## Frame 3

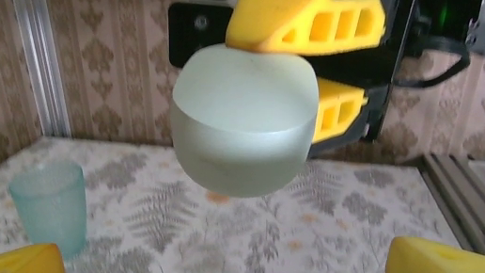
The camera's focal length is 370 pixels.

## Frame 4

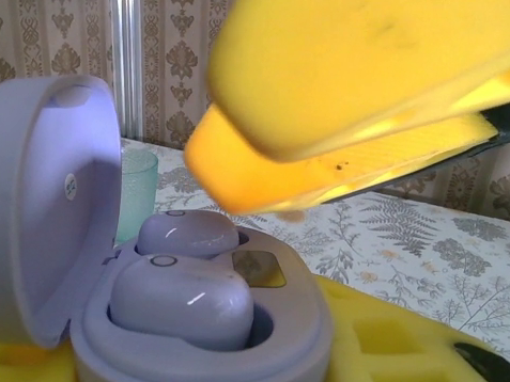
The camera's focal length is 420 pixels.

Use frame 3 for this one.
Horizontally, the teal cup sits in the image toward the left.
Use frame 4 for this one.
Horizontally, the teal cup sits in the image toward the left.
